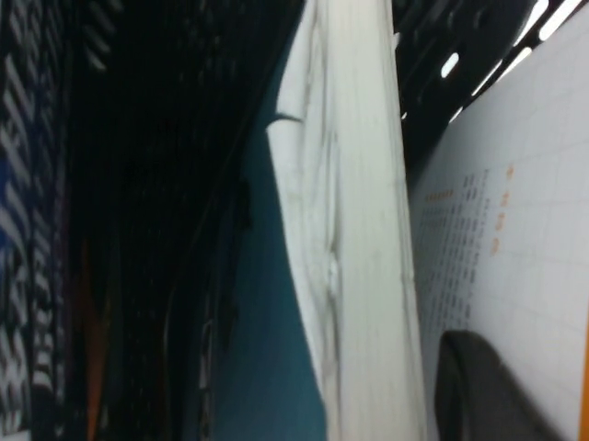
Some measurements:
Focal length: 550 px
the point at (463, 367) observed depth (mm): 93
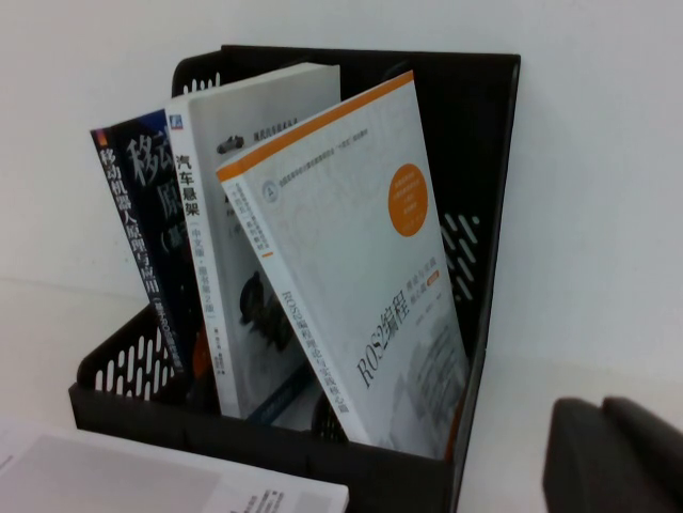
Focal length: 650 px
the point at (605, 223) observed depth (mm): 533
